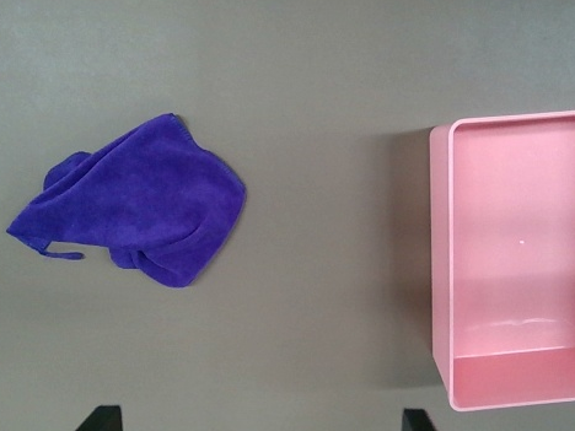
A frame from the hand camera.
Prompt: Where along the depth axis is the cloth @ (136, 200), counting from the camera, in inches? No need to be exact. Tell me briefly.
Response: Measured from the camera, the cloth @ (136, 200) is 22 in away.

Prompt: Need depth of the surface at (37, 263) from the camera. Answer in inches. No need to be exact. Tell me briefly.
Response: The range from the camera to the surface at (37, 263) is 23 in.

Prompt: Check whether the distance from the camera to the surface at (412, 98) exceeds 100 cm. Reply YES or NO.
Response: NO

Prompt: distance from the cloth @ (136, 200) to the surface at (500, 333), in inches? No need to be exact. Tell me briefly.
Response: The segment joining the cloth @ (136, 200) and the surface at (500, 333) has a length of 19 in.

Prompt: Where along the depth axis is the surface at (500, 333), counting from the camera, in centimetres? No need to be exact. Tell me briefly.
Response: The distance from the camera to the surface at (500, 333) is 60 cm.

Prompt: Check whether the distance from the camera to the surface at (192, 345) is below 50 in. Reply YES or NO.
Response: YES

